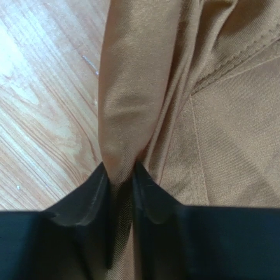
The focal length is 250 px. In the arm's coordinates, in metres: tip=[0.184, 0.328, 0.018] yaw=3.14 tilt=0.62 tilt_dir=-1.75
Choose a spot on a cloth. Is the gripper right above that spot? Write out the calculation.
Cloth: pixel (254, 116)
Spot straight below the gripper: (119, 168)
Offset right in the picture ≈ 0.084 m
Offset up in the picture ≈ 0.028 m
Picture right, in the arm's axes = (cos(yaw), sin(yaw)) = (cos(3.14), sin(3.14)) = (-1.000, 0.002)
Picture up, in the arm's axes = (-sin(yaw), cos(yaw)) = (-0.002, -1.000)
Move = offset right · picture right + offset up · picture up = 0.084 · (-1.000, 0.002) + 0.028 · (-0.002, -1.000) = (-0.084, -0.028) m
Goal = tip + move = (0.184, 0.328) + (-0.084, -0.028) = (0.100, 0.300) m
Length of the move = √((-0.084)² + (-0.028)²) = 0.089 m
Lined up (within 0.02 m)? 0.089 ≥ 0.02, so no
